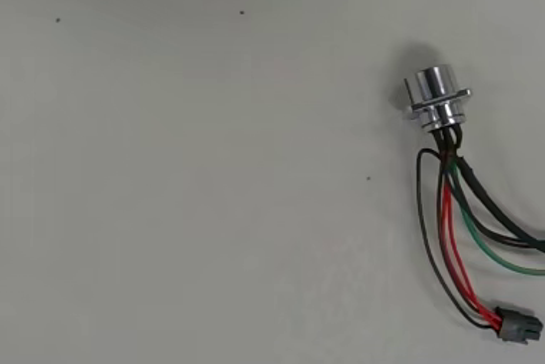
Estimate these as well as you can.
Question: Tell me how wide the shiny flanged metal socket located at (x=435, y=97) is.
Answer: 3.2 centimetres

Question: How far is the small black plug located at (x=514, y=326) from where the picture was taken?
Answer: 31.5 centimetres

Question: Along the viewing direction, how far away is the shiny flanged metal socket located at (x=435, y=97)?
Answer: 29.3 centimetres

